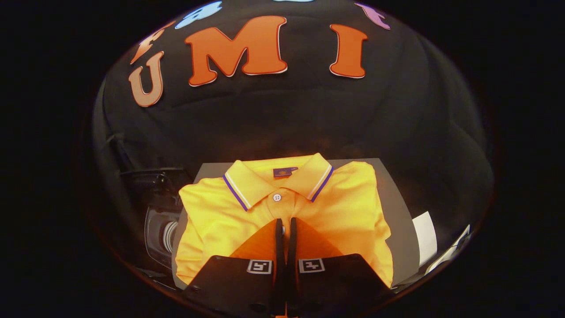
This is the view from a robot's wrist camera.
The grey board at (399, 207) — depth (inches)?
approximately 7.2 in
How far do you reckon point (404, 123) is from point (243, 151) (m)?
approximately 0.858 m
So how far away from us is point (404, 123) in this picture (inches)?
approximately 21.1 in
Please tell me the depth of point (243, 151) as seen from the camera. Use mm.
approximately 688 mm
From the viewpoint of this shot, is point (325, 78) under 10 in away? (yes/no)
no
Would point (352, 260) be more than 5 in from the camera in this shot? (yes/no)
no
